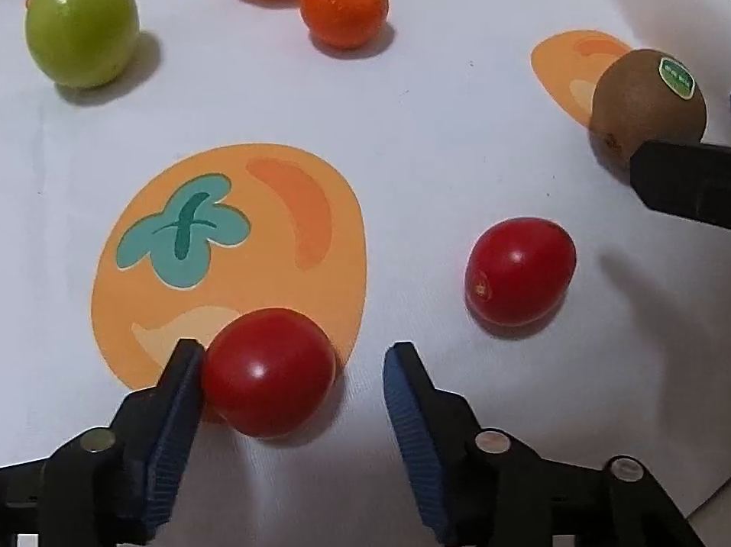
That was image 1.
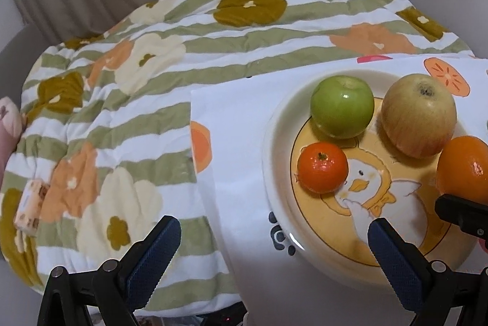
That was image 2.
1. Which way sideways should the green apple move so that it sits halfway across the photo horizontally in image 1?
right
